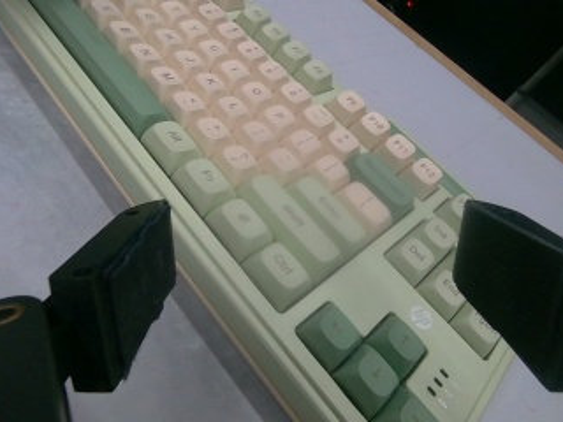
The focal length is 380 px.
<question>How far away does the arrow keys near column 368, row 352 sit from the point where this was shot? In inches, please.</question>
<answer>~5.1 in</answer>
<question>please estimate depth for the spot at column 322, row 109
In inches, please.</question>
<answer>~7.9 in</answer>
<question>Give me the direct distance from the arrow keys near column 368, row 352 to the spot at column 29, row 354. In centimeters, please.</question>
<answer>~10.4 cm</answer>
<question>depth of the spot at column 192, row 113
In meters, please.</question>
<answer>~0.171 m</answer>
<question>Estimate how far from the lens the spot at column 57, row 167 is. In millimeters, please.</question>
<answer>~163 mm</answer>
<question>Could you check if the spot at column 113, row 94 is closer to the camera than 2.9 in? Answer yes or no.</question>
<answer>no</answer>
